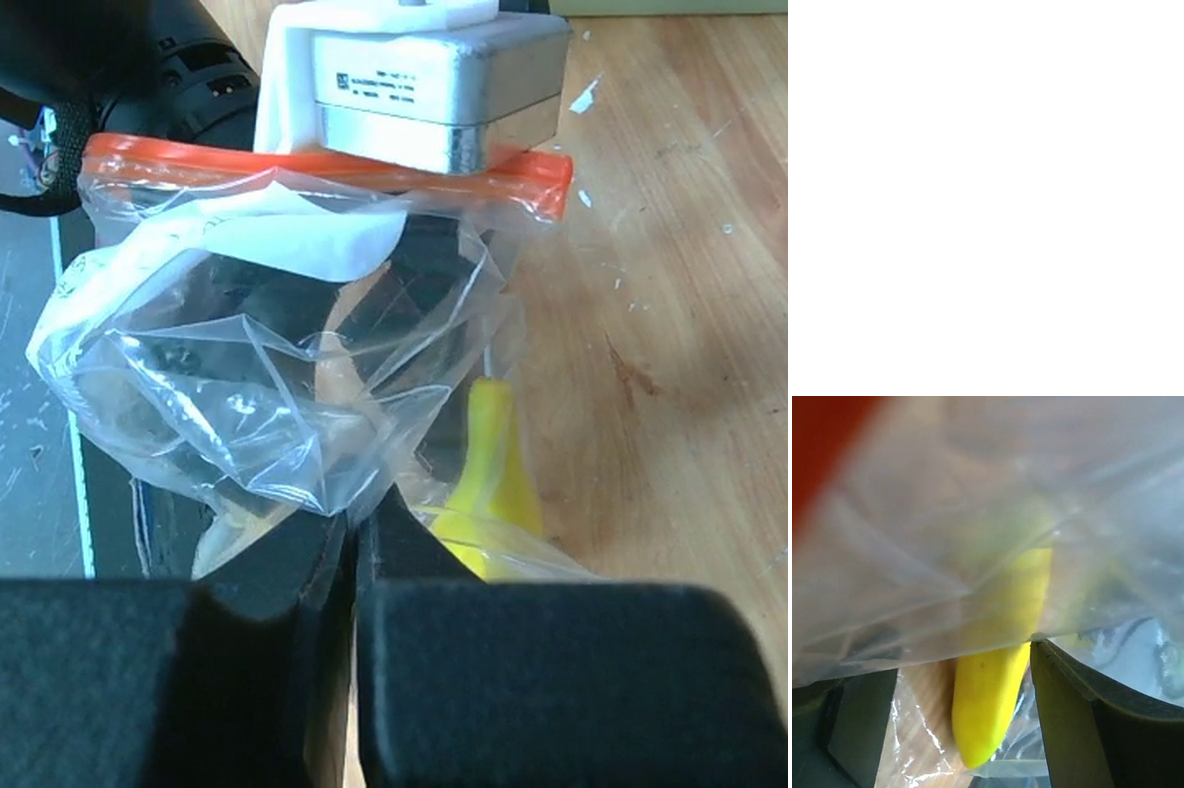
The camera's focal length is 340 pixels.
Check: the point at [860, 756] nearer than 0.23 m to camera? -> yes
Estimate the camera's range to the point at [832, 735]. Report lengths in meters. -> Approximately 0.075 m.
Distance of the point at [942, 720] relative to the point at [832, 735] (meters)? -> About 0.113 m, straight-line.
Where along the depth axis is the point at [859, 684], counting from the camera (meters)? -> Estimated at 0.095 m.
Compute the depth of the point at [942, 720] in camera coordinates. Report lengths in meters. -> I'd estimate 0.181 m.
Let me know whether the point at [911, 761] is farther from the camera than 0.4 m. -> no
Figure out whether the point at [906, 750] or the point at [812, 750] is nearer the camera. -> That would be the point at [812, 750].
